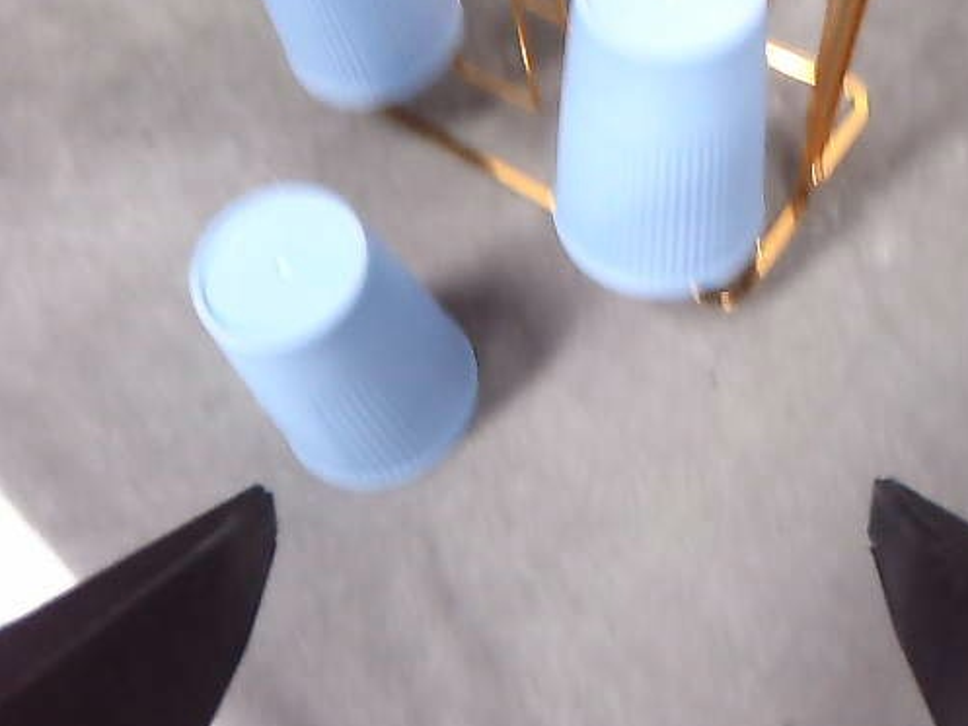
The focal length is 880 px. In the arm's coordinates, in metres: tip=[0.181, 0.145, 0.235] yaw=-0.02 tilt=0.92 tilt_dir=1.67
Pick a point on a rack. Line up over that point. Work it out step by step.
Rack: at (840, 71)
Where the gripper would land: (662, 700)
Offset right in the image ≈ 0.076 m
Offset up in the image ≈ 0.191 m
Image right, in the arm's axes = (cos(yaw), sin(yaw)) = (cos(-0.02), sin(-0.02)) = (1.000, -0.020)
Image up, in the arm's axes = (-sin(yaw), cos(yaw)) = (0.020, 1.000)
Move = offset right × image right + offset up × image up = 0.076 × (1.000, -0.020) + 0.191 × (0.020, 1.000) = (0.080, 0.189) m
New position = tip + move = (0.181, 0.145) + (0.080, 0.189) = (0.261, 0.334) m
Length of the move = √(0.080² + 0.189²) = 0.205 m
Lined up before moving (within 0.02 m)? 0.205 ≥ 0.02, so no
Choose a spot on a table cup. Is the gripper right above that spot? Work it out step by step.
Table cup: at (332, 333)
Where the gripper would land: (662, 700)
Offset right in the image ≈ -0.091 m
Offset up in the image ≈ 0.090 m
Image right, in the arm's axes = (cos(yaw), sin(yaw)) = (cos(-0.02), sin(-0.02)) = (1.000, -0.020)
Image up, in the arm's axes = (-sin(yaw), cos(yaw)) = (0.020, 1.000)
Move = offset right × image right + offset up × image up = -0.091 × (1.000, -0.020) + 0.090 × (0.020, 1.000) = (-0.089, 0.092) m
New position = tip + move = (0.181, 0.145) + (-0.089, 0.092) = (0.092, 0.237) m
Length of the move = √((-0.089)² + 0.092²) = 0.128 m
Lined up (within 0.02 m)? 0.128 ≥ 0.02, so no
